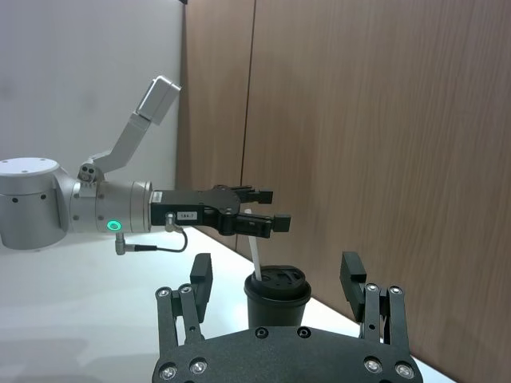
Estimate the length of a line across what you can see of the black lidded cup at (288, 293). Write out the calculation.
Physical size ≈ 8.4 cm
Opposite edges: (246, 295), (311, 292)
Size in pixels = √((311 − 246)² + (295 − 292)²) = 65 px
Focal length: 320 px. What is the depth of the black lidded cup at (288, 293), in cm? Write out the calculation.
Depth = focal length × physical size / size in pixels = 320 × 8.4 / 65 = 41.4 cm
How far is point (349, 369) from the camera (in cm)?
10.2
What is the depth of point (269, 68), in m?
0.65
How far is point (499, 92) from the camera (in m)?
0.35
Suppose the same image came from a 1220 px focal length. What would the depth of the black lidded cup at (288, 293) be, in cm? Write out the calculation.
Depth = focal length × physical size / size in pixels = 1220 × 8.4 / 65 = 157.7 cm
